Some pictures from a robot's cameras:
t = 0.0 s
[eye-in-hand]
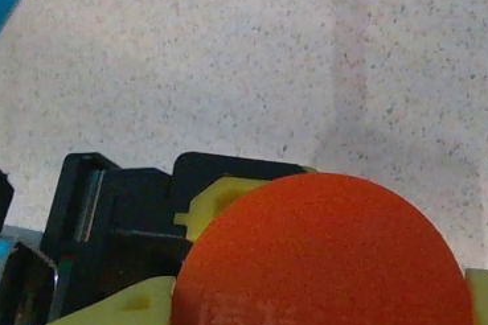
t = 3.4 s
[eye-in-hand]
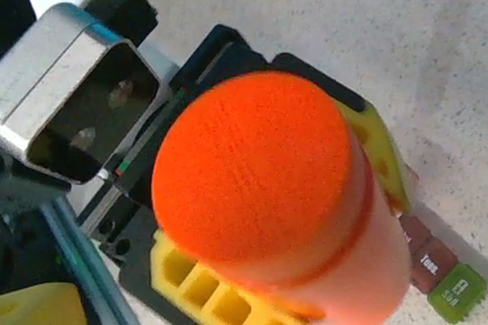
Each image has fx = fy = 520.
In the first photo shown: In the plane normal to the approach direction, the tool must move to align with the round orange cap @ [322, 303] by 0.1 cm to the left and 1.8 cm up.
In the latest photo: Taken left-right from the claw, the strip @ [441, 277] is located 9.2 cm to the right.
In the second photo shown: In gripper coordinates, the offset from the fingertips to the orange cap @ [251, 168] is 1.6 cm to the left, 1.0 cm up and 3.2 cm forward.
